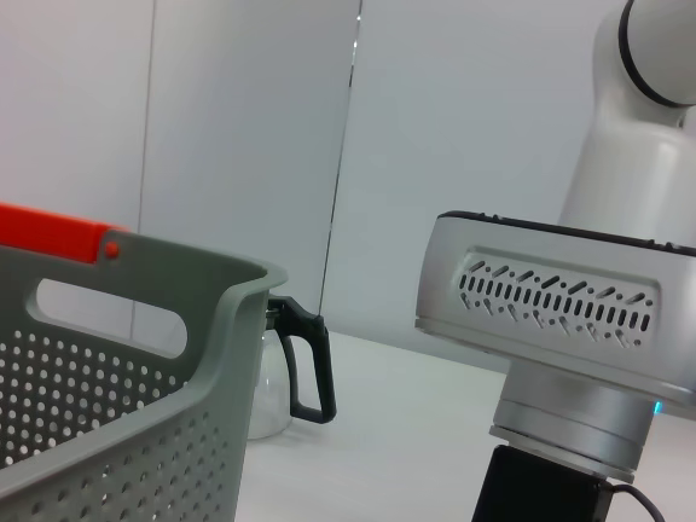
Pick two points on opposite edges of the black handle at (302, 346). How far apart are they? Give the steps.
Physical span ≈ 11.2 cm
Edge pixels: (291, 298), (321, 423)
Span in pixels = √((321 - 291)² + (423 - 298)²) = 129 px
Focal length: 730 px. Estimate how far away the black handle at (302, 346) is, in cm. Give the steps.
Depth = focal length × physical span / span in pixels = 730 × 11.2 / 129 = 63.4 cm
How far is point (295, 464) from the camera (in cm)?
58.2
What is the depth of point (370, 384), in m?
0.80
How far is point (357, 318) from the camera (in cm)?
100.7
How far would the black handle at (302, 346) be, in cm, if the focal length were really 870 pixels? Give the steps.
Depth = focal length × physical span / span in pixels = 870 × 11.2 / 129 = 75.5 cm
